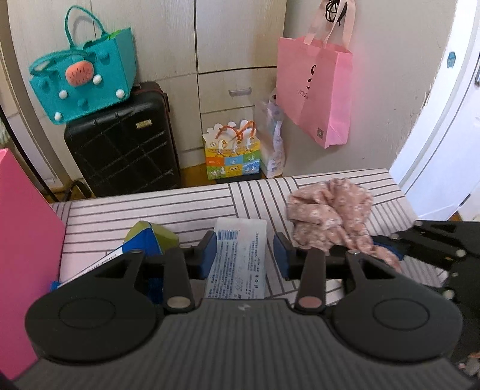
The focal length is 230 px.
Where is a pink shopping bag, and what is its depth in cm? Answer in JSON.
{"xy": [315, 87], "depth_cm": 54.2}
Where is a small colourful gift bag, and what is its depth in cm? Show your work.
Pixel: (232, 153)
Opposite edges: (205, 152), (260, 145)
Apparent span = √((260 − 205)² + (152 − 145)²) = 55 px
Physical span ≈ 24.5 cm
Depth = focal length × physical span ÷ apparent span = 230 × 24.5 ÷ 55 = 102.5 cm
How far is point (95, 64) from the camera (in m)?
0.45
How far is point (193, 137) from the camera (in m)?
1.00
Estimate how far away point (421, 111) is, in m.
0.31
